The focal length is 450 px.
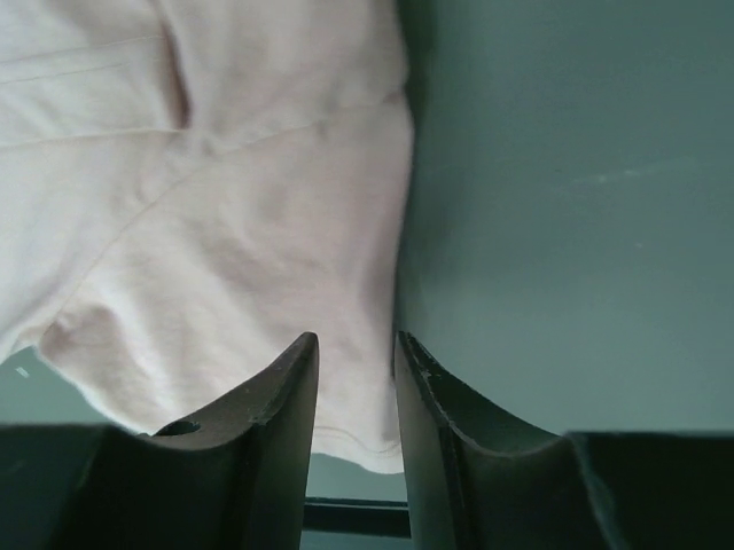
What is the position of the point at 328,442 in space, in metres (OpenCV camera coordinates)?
(-0.019, 0.083, 0.227)

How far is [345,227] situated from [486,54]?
0.219ft

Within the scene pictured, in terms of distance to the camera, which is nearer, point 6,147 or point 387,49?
point 387,49

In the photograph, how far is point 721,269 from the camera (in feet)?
0.454

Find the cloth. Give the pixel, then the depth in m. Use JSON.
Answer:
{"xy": [231, 206], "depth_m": 0.159}

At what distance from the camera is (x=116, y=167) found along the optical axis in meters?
0.160

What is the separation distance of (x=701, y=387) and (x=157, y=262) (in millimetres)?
217

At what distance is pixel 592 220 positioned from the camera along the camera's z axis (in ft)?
0.451

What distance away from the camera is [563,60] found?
114mm

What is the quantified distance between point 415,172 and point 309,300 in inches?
2.63

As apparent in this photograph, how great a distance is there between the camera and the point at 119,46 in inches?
5.18

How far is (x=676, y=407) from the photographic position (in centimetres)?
17.5

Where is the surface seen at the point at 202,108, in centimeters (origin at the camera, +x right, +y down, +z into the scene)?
(-5.0, -5.2, 13.7)

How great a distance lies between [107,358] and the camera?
210mm

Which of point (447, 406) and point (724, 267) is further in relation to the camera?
point (724, 267)

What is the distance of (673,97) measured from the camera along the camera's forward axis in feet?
0.375

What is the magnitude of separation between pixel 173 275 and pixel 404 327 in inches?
3.82

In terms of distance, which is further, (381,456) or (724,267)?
(381,456)
